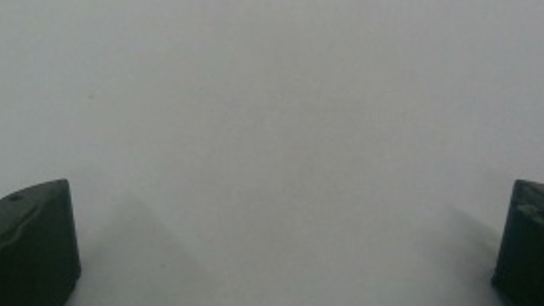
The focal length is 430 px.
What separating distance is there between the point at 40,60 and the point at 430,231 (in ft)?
0.387

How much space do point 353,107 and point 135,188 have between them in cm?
6.2

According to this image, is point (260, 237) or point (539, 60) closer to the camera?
point (260, 237)

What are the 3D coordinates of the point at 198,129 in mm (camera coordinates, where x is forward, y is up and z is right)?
(115, 6, -20)

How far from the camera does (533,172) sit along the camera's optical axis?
114mm

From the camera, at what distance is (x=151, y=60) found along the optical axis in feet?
0.412

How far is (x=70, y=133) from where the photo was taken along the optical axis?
0.114 m

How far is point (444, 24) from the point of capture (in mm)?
136

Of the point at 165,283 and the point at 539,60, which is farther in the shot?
the point at 539,60

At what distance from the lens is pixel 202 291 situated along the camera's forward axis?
0.317 ft

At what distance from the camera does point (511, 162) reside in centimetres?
11.4

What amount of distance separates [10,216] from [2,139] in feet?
0.177

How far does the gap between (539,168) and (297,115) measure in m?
0.063

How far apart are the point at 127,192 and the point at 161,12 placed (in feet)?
0.200

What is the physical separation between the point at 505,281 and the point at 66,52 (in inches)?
5.17

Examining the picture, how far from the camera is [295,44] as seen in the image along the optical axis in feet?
0.427

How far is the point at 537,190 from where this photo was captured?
0.078 m

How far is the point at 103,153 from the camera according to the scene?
0.364 ft

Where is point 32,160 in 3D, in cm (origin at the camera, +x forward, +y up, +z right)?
(10.9, -0.2, -6.3)

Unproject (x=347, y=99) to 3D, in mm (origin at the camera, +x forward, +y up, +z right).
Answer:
(121, 15, 21)
